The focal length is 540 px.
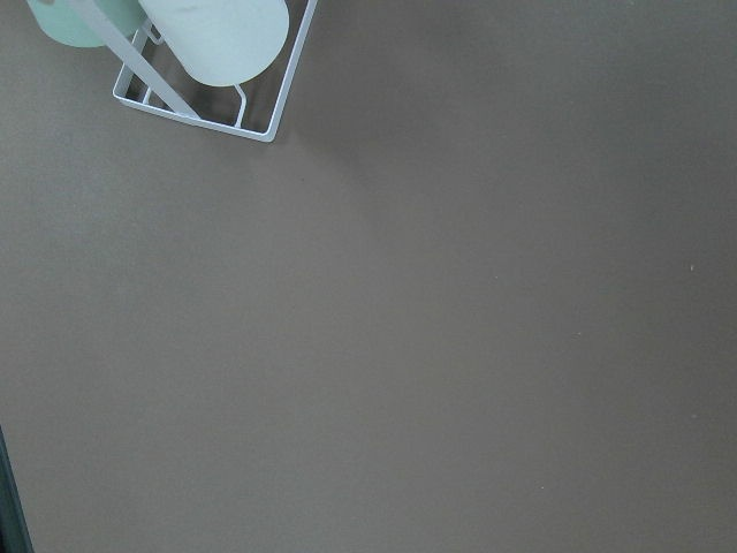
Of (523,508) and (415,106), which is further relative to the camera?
(415,106)

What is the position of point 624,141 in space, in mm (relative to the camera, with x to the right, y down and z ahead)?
(186, -101, 389)

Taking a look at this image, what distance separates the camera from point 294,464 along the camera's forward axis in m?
0.38

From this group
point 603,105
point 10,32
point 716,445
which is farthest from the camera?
point 10,32

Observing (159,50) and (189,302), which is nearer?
(189,302)

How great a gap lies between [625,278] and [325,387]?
22.7 cm

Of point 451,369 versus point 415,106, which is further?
point 415,106

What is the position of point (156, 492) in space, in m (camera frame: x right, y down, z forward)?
(-0.155, 0.155, 0.389)

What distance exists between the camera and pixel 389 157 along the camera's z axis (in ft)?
1.33

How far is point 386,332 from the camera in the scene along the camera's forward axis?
1.274ft

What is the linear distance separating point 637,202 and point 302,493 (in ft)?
1.04

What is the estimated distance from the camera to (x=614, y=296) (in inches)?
14.81

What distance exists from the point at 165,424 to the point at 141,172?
0.20 metres

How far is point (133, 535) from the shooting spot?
15.23 inches

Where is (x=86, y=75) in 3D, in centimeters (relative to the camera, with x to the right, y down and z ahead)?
(-23.2, -16.8, 43.9)

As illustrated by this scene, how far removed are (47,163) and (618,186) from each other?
1.452 ft

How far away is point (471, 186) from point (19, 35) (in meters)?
0.40

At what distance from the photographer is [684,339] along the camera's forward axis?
0.37 meters

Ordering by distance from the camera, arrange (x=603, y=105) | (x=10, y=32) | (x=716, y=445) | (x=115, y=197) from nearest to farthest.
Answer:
1. (x=716, y=445)
2. (x=603, y=105)
3. (x=115, y=197)
4. (x=10, y=32)

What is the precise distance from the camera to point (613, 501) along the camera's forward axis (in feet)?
1.18

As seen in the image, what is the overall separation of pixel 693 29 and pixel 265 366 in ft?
1.32

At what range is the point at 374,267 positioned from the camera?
15.55 inches

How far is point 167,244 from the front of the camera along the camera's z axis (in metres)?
0.41
